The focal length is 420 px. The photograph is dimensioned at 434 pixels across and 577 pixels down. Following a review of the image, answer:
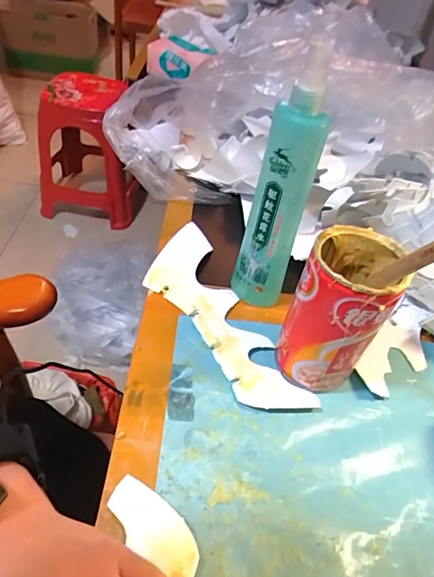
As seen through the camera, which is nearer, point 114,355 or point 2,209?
point 114,355

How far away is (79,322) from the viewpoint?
3.899ft

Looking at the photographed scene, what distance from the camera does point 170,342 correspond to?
355 millimetres

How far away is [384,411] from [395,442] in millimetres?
26

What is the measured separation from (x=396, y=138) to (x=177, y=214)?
0.822ft

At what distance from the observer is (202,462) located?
0.938 ft

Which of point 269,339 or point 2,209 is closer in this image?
point 269,339

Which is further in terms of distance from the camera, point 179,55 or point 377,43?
point 179,55

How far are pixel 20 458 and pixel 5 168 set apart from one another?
1.79m

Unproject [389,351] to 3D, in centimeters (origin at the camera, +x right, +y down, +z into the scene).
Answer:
(15.3, 5.6, 37.3)

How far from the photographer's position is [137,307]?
114.6cm

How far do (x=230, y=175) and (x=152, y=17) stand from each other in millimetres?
1227

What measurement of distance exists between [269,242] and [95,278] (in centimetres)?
89.3

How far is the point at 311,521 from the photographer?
26.5 centimetres

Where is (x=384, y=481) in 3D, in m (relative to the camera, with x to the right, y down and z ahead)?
(0.115, 0.133, 0.288)

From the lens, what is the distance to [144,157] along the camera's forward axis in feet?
1.54

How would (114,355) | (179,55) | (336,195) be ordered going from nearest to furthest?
(336,195) < (179,55) < (114,355)

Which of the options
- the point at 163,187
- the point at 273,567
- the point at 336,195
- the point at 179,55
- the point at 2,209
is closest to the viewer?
the point at 273,567

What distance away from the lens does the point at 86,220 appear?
1566 millimetres

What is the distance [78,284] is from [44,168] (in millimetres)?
514

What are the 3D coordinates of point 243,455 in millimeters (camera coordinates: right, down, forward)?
(19, 118, 297)

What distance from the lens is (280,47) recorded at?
47.0cm

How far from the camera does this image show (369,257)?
0.993 feet
